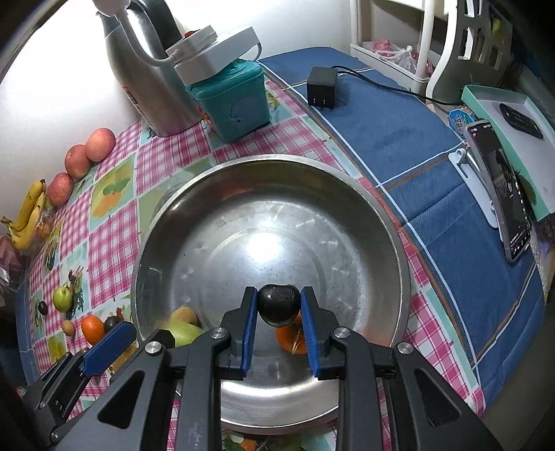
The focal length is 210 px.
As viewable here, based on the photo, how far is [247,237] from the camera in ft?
0.643

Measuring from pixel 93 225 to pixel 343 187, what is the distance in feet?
1.172

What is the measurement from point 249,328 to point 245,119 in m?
0.228

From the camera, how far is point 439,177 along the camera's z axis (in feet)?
0.607

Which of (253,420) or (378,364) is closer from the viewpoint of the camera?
(378,364)

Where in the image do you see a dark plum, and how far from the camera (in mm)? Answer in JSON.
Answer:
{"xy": [279, 305], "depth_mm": 110}

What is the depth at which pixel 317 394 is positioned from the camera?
0.126m

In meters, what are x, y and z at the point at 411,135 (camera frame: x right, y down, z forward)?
(0.174, -0.134, 0.211)

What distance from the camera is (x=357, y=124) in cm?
22.6

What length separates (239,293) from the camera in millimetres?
179

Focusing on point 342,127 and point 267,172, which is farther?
point 342,127

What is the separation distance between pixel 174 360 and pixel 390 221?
0.159 meters

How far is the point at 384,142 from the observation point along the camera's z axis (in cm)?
21.1

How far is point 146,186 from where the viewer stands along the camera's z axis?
24.6 centimetres

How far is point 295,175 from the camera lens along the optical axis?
18.3 centimetres

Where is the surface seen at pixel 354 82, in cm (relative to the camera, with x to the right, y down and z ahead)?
(12.8, -25.9, 26.4)

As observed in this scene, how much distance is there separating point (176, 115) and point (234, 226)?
0.210m

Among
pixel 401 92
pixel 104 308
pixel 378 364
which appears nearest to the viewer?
pixel 378 364
